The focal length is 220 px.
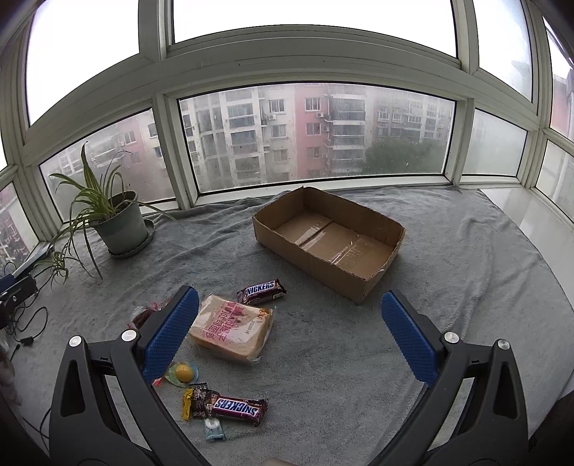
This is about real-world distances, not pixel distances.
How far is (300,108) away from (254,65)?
0.17 m

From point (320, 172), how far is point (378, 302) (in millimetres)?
403

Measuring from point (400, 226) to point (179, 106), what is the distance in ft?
1.85

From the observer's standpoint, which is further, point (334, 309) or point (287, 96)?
point (287, 96)

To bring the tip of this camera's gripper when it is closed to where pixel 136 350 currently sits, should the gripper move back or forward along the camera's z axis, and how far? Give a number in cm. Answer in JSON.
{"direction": "back", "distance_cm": 7.1}

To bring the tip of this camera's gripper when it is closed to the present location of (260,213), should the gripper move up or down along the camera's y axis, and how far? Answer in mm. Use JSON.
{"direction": "up", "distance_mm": 62}

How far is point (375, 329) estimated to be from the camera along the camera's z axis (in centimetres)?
28.1

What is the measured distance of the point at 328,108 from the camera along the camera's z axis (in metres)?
0.50

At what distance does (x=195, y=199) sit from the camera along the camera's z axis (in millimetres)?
577

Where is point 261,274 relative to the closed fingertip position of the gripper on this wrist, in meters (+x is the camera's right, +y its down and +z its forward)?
(-0.048, 0.049, 0.254)

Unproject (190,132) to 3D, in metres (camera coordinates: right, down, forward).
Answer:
(-0.250, -0.243, 0.493)

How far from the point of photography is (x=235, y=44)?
0.33 metres

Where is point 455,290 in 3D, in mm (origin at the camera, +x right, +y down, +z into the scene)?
(306, 116, 307)

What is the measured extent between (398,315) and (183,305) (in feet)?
0.33

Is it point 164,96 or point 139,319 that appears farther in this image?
point 164,96

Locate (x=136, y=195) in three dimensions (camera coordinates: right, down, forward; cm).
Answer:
(-36.3, -7.4, 43.7)

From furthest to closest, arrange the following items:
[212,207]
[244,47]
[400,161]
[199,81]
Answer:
[400,161], [212,207], [199,81], [244,47]

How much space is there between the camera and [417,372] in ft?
0.21

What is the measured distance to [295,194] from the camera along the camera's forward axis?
0.50 metres

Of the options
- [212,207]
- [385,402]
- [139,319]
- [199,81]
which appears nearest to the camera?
[385,402]

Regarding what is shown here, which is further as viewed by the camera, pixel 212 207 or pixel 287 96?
pixel 212 207

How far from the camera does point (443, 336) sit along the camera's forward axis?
2.53 inches

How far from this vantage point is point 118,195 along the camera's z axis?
1.506 ft

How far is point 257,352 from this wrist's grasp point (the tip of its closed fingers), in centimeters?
17.8

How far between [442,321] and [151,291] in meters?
0.52

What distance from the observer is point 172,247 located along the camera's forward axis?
45.5cm

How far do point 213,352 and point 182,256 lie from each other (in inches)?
9.04
